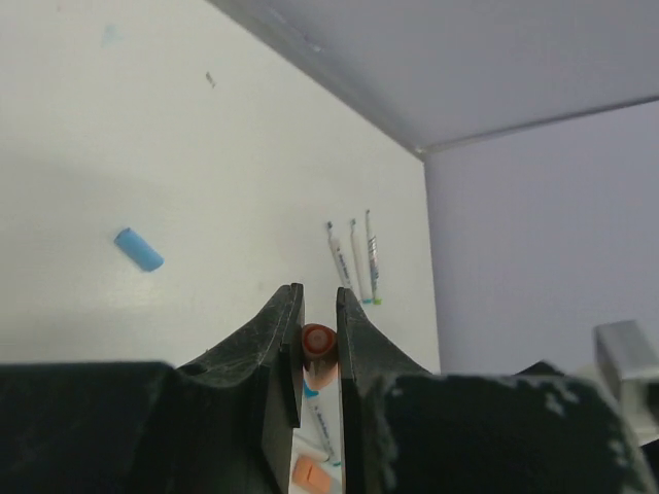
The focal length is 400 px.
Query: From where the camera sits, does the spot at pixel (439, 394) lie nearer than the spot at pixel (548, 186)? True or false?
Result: True
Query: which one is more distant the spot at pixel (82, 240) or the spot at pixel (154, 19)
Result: The spot at pixel (154, 19)
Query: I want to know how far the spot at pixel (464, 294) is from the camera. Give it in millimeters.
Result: 821 millimetres
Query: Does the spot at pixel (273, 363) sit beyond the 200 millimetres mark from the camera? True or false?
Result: False
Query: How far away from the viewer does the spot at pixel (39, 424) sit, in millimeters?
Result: 31 millimetres
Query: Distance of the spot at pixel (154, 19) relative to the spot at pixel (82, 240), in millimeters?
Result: 175 millimetres
